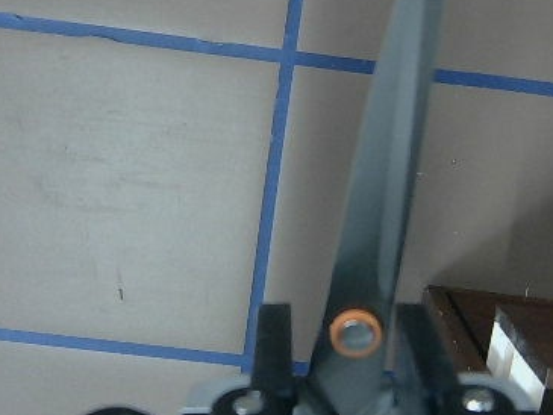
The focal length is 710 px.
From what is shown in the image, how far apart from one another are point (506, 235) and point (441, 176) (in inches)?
2.71

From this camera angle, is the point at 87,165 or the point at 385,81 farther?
the point at 87,165

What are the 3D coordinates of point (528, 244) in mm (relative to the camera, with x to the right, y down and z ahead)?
(190, 28, 534)

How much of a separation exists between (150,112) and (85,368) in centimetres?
21.1

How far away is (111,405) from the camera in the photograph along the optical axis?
580 mm

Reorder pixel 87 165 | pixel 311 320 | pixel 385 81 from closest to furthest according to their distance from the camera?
1. pixel 385 81
2. pixel 87 165
3. pixel 311 320

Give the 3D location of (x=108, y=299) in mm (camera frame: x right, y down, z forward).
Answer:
(-128, 69, 553)

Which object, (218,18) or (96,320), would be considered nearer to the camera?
(218,18)

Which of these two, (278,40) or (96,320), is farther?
(96,320)

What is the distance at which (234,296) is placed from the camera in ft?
1.81

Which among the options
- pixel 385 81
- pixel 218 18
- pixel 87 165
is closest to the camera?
pixel 385 81

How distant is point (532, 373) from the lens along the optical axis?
382mm

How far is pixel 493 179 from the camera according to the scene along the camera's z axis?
51.9cm

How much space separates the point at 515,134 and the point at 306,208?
0.531 ft

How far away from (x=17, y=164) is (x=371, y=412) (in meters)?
0.43

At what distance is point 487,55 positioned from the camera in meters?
0.49

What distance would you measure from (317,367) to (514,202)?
1.358 ft

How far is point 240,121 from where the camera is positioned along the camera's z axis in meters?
0.51

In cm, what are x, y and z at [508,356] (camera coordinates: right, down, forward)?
(13.3, 8.5, 41.2)

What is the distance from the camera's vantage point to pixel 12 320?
559mm

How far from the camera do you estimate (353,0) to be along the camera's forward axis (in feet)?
1.58

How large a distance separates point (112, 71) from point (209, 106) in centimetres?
7.3

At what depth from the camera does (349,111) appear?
1.659ft
